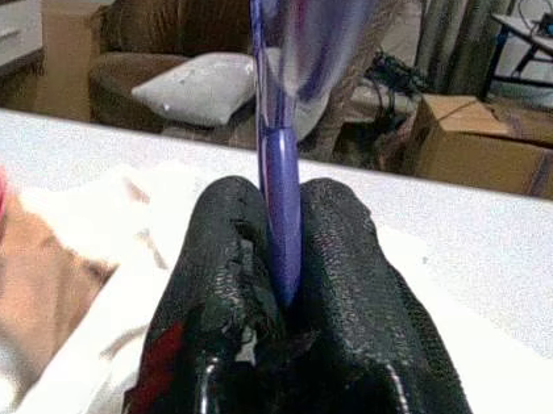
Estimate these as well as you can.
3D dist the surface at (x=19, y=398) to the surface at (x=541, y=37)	167.9 cm
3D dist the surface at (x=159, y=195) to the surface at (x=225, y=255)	25.5 cm
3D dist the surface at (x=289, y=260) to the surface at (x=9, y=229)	16.8 cm
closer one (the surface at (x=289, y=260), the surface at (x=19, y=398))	the surface at (x=289, y=260)
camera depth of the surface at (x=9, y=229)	20.2 cm
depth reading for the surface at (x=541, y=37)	152.0 cm
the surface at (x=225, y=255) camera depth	7.0 cm
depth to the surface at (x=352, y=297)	6.6 cm
